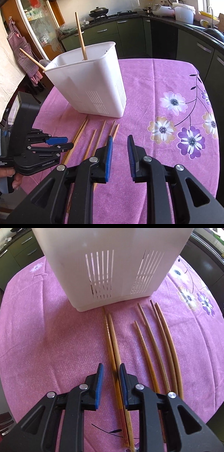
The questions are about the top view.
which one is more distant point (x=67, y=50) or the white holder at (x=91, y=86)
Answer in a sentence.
Between point (x=67, y=50) and the white holder at (x=91, y=86), the greater distance from the camera belongs to point (x=67, y=50).
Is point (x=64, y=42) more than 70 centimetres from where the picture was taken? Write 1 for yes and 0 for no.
1
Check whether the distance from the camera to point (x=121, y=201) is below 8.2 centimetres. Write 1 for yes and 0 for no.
0
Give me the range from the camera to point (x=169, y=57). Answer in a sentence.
From where the picture was taken, point (x=169, y=57) is about 90.7 centimetres away.
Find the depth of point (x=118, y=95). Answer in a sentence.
Point (x=118, y=95) sits 19.2 centimetres from the camera.
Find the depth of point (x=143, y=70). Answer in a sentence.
The camera sees point (x=143, y=70) at a depth of 33.1 centimetres.
